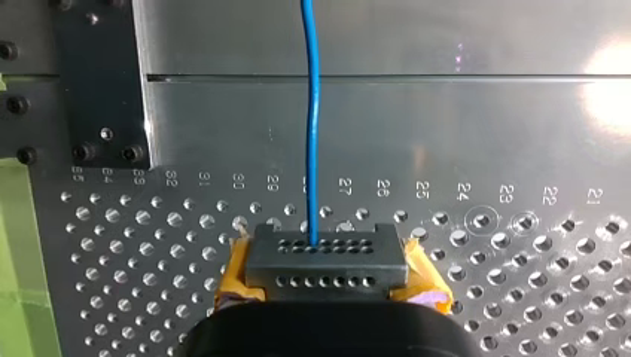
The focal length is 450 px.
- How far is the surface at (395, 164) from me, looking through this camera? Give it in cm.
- around 23 cm
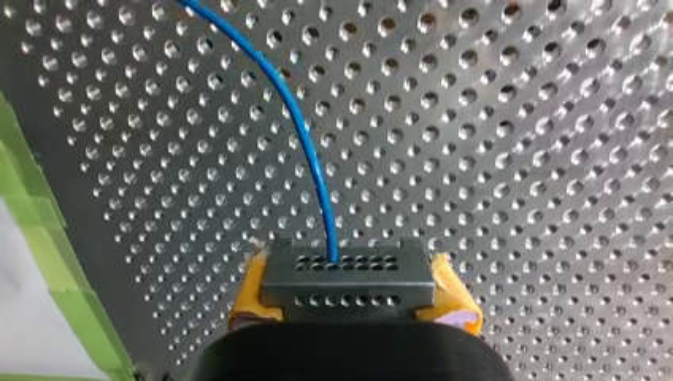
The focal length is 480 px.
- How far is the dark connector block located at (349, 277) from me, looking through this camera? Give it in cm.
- around 11 cm
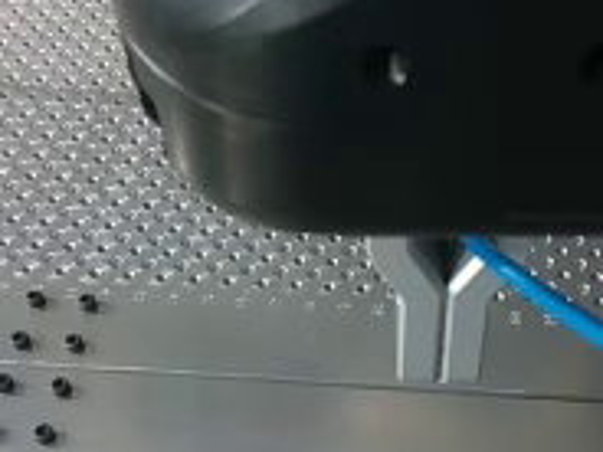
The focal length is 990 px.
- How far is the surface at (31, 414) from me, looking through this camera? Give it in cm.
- around 53 cm
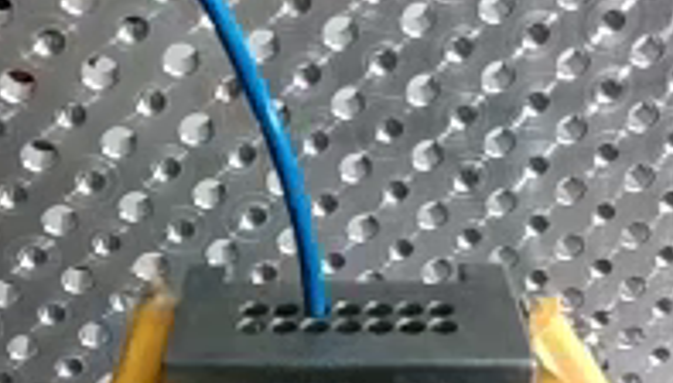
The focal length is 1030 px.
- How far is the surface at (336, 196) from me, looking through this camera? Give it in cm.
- around 28 cm
